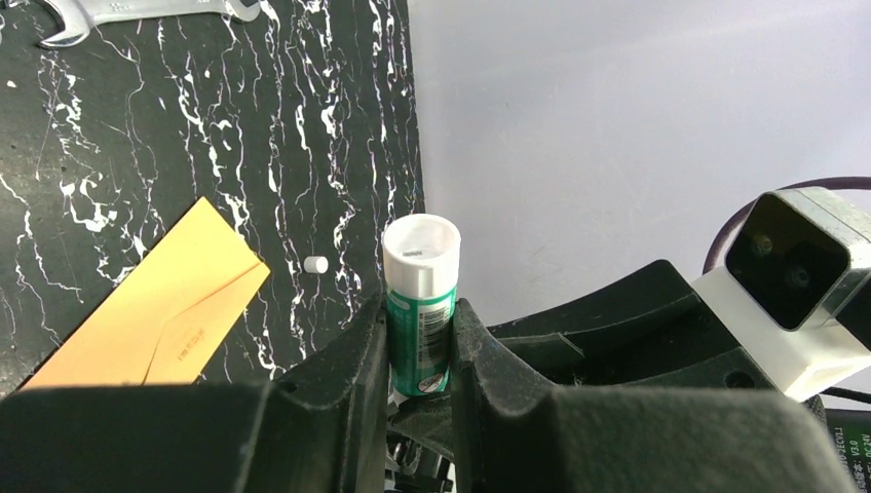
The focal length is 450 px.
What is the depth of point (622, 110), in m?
0.66
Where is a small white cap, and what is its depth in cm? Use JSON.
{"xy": [315, 264], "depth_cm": 53.0}
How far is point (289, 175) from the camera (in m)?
0.51
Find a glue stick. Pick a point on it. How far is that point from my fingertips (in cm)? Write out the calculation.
Where the fingertips would meet: pixel (420, 303), depth ≈ 14.9 cm
Glue stick: pixel (421, 236), depth ≈ 11.3 cm
Ahead = object depth - fingertip depth = 11.3 - 14.9 = -3.6 cm
Right of the fingertips ≈ 0.1 cm
Down from the fingertips ≈ -2.1 cm
Distance = √(ahead² + right² + down²) = √((-3.6)² + 0.1² + (-2.1)²) = 4.2 cm
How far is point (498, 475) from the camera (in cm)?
5.6
